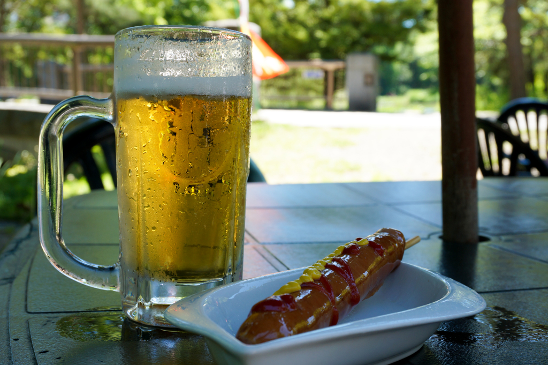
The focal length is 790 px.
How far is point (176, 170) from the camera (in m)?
0.428
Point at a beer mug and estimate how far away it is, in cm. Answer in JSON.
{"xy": [162, 166], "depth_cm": 42.9}
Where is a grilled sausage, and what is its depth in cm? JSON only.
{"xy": [326, 289], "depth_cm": 38.6}
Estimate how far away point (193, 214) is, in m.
0.435
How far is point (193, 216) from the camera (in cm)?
43.5
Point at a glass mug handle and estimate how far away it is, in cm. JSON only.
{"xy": [55, 191], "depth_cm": 44.6}
